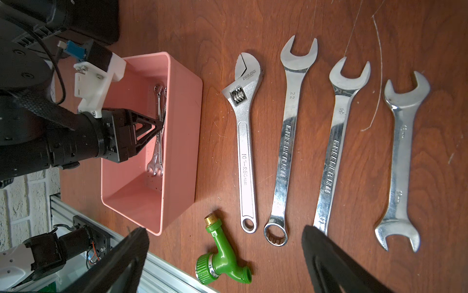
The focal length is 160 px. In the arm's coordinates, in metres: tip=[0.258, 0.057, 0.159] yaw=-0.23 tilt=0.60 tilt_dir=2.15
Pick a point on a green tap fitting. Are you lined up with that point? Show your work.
Green tap fitting: pixel (213, 264)
Going straight down, the gripper lands at: (275, 179)
Error right in the image ~ -0.089 m
Error up in the image ~ -0.133 m
Image right, in the arm's axes = (cos(yaw), sin(yaw)) = (cos(-0.23), sin(-0.23)) = (0.974, -0.228)
Image up, in the arm's axes = (-sin(yaw), cos(yaw)) = (0.228, 0.974)
Move = error right * image right + error up * image up = -0.089 * (0.974, -0.228) + (-0.133) * (0.228, 0.974) = (-0.117, -0.109) m
New position = tip + move = (0.258, 0.057) + (-0.117, -0.109) = (0.141, -0.052) m
Length of the move = sqrt((-0.117)**2 + (-0.109)**2) = 0.160 m
Lined up (within 0.02 m)? 0.160 >= 0.02, so no
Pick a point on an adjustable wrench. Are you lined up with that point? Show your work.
Adjustable wrench: pixel (239, 92)
Going straight down, the gripper lands at: (275, 179)
Error right in the image ~ -0.052 m
Error up in the image ~ 0.112 m
Image right, in the arm's axes = (cos(yaw), sin(yaw)) = (cos(-0.23), sin(-0.23)) = (0.974, -0.228)
Image up, in the arm's axes = (-sin(yaw), cos(yaw)) = (0.228, 0.974)
Move = error right * image right + error up * image up = -0.052 * (0.974, -0.228) + 0.112 * (0.228, 0.974) = (-0.025, 0.121) m
New position = tip + move = (0.258, 0.057) + (-0.025, 0.121) = (0.233, 0.178) m
Length of the move = sqrt((-0.025)**2 + 0.121**2) = 0.124 m
Lined up (within 0.02 m)? 0.124 >= 0.02, so no
